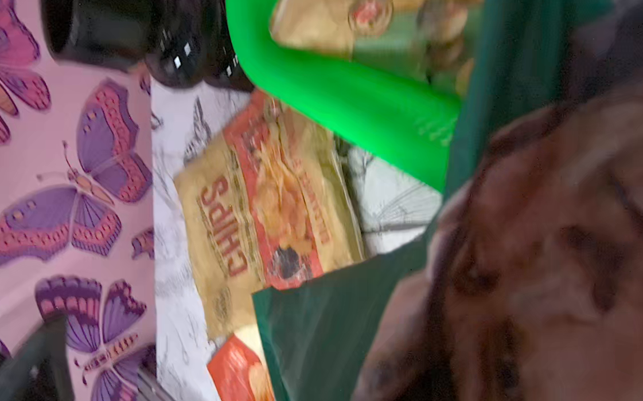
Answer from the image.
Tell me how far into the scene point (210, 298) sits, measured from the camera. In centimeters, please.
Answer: 49.1 cm
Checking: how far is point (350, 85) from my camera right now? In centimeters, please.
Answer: 23.2 cm
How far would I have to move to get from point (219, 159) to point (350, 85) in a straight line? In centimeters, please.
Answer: 26.2 cm
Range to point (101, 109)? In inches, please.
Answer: 24.5 in
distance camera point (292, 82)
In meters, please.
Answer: 0.247 m
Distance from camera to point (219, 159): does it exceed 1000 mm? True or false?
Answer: false
